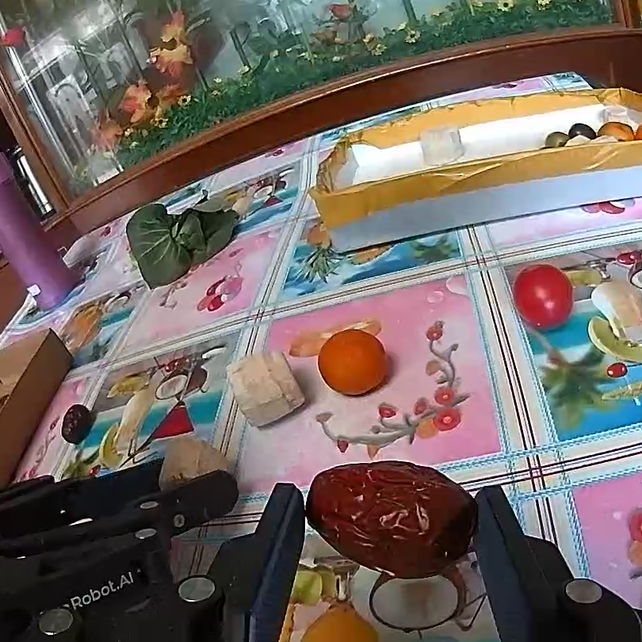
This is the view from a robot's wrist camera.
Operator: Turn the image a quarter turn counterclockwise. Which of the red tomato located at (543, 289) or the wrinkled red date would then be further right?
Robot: the wrinkled red date
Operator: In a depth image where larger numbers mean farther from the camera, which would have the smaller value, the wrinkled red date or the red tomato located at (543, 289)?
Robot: the wrinkled red date
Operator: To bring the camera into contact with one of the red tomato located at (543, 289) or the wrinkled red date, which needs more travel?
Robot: the red tomato
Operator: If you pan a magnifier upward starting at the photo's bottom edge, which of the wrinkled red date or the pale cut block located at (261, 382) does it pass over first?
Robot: the wrinkled red date
